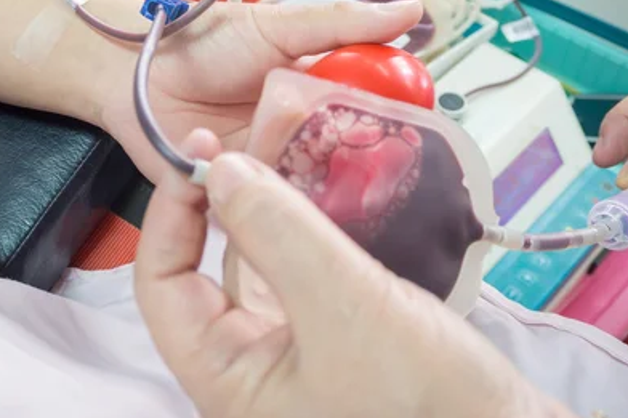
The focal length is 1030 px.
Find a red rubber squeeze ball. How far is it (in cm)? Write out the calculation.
Pixel: (378, 72)
Opposite edges: (321, 60), (433, 85)
Span in pixels = √((433 − 321)² + (85 − 60)²) = 115 px
Real span ≈ 5.5 cm
Distance from the camera = focal length × real span / span in pixels = 1030 × 5.5 / 115 = 49.3 cm
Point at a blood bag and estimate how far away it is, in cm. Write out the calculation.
Pixel: (377, 183)
Opposite edges: (258, 106), (486, 253)
Span in pixels = √((486 − 258)² + (253 − 106)²) = 271 px
Real span ≈ 12.2 cm
Distance from the camera = focal length × real span / span in pixels = 1030 × 12.2 / 271 = 46.4 cm
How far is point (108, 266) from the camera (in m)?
0.633
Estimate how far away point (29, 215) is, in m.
0.561
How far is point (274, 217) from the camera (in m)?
0.409
